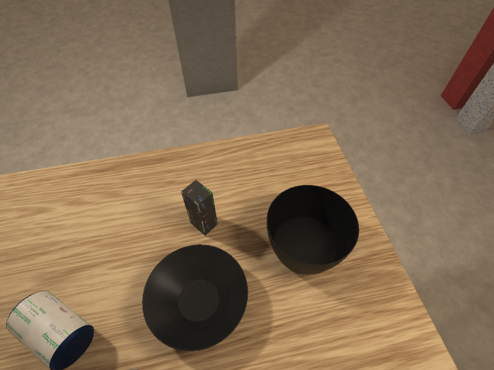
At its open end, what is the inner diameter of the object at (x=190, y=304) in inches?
6.7
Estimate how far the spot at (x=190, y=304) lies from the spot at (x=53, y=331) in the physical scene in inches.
8.1
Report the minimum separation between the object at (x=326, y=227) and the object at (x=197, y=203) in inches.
4.0
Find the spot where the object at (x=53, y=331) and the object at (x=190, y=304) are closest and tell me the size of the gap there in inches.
3.2
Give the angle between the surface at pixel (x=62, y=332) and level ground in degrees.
16
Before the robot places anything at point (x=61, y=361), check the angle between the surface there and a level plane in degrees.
90
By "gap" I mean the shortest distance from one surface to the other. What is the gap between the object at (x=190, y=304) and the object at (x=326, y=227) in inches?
2.6
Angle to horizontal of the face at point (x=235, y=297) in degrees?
39
